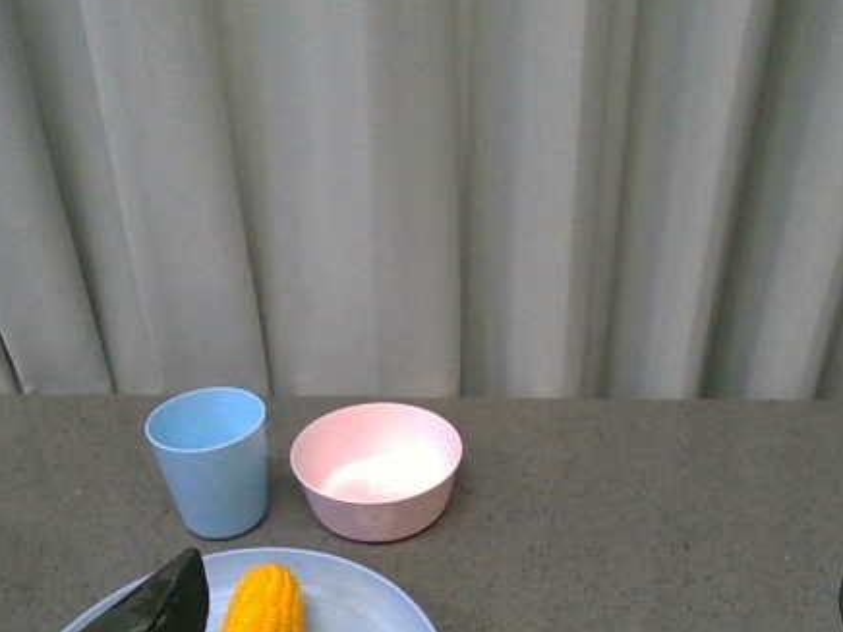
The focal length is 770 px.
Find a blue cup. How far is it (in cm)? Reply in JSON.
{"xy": [227, 501], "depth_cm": 50.8}
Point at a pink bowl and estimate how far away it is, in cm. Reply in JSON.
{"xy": [374, 464], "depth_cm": 59.0}
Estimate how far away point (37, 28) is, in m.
0.552
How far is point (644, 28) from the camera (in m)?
0.573
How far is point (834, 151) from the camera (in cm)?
58.5
